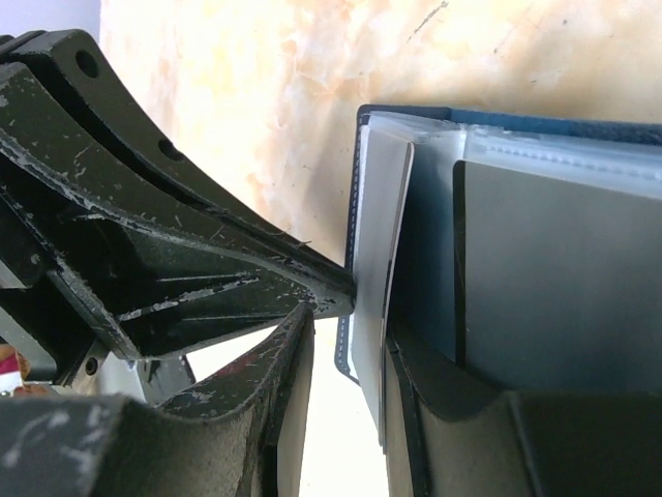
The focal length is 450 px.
Need the closer of the surface at x=154, y=218 and the surface at x=319, y=37 to the camera.
Answer: The surface at x=154, y=218.
Tell me the distance between the surface at x=319, y=37 and the surface at x=232, y=374.
Answer: 0.145 m.
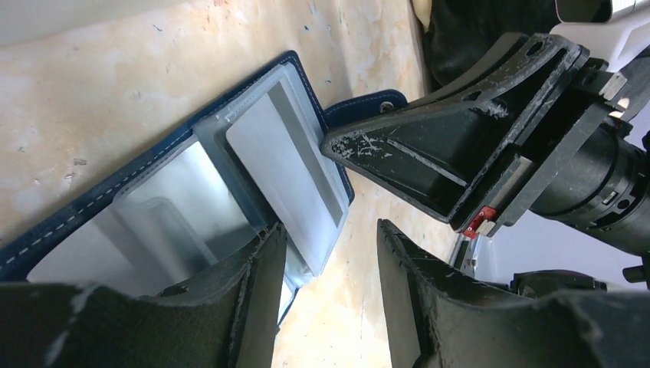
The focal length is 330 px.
Need the closer of the surface at x=490, y=173 and the surface at x=78, y=264 to the camera.
Answer: The surface at x=78, y=264.
Tell me the distance between the surface at x=218, y=165 and the surface at x=78, y=264.
Answer: 0.055 m.
